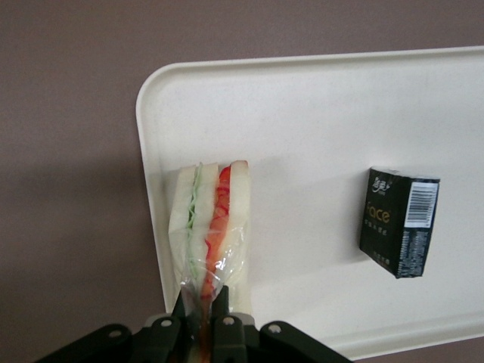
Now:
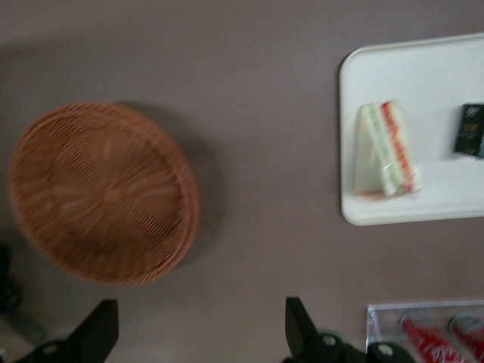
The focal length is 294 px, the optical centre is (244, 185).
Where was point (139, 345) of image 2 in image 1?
out of view
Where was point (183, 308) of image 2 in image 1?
out of view
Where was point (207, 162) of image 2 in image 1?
out of view
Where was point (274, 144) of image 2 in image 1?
[23, 247]
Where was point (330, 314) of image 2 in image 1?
out of view
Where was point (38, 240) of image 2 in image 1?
out of view
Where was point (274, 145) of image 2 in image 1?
[25, 248]
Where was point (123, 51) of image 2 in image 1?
out of view
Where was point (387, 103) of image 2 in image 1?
[234, 168]
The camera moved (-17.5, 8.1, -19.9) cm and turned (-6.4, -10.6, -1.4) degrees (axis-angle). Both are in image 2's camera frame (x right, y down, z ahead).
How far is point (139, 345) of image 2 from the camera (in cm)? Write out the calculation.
Same point in image 1: out of view, so can't triangulate
Depth ≈ 58.5 cm
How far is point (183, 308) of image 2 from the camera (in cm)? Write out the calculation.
Same point in image 1: out of view, so can't triangulate
Depth ≈ 55.4 cm
